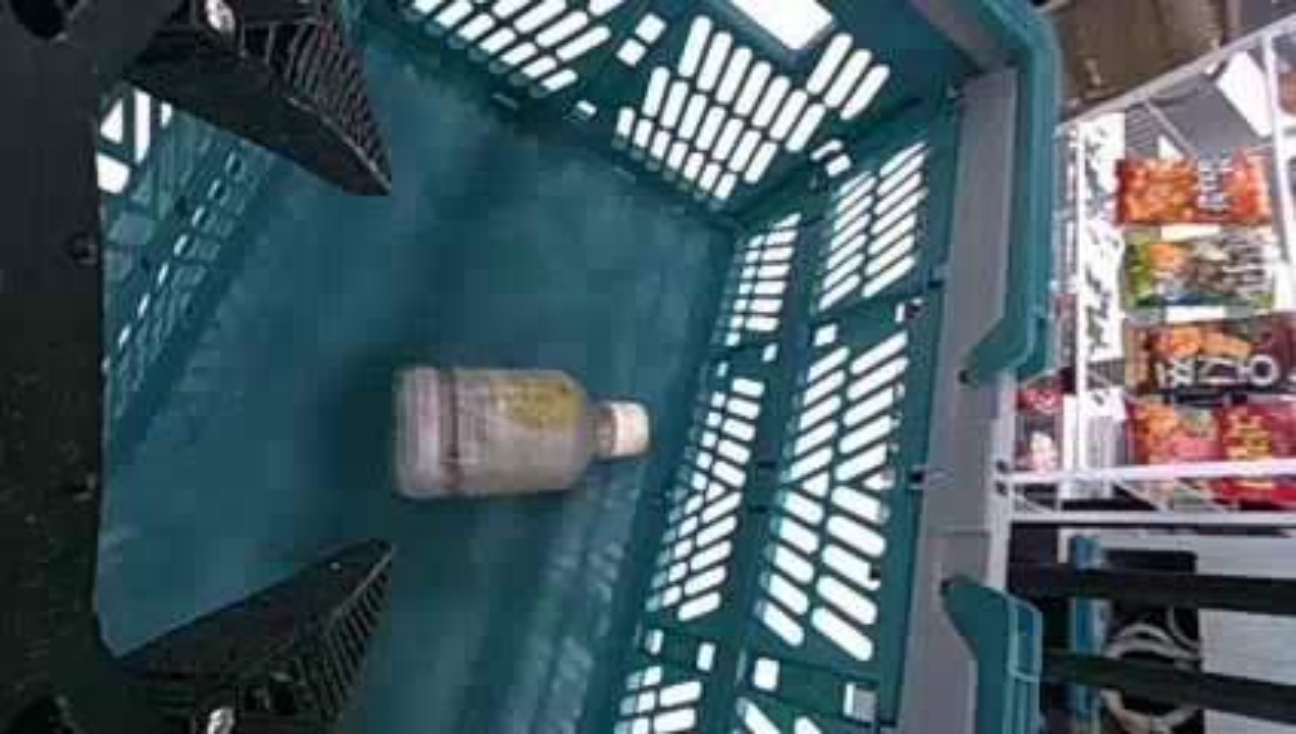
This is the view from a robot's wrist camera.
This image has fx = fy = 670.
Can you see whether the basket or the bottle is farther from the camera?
The basket.
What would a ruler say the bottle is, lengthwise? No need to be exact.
6 inches.
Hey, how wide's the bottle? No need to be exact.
3 inches.
